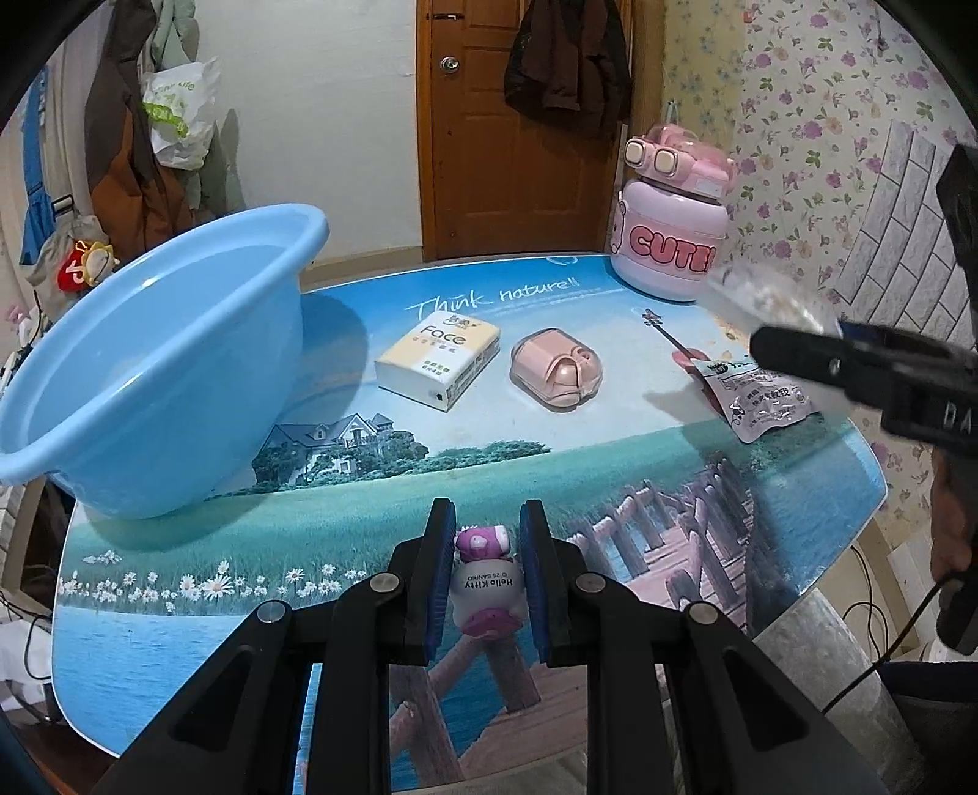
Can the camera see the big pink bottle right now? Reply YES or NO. YES
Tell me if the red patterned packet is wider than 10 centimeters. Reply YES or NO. can't see any red patterned packet
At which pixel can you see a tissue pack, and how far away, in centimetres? 439,358, 19.8 centimeters
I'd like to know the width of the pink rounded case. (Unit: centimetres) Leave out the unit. 5.0
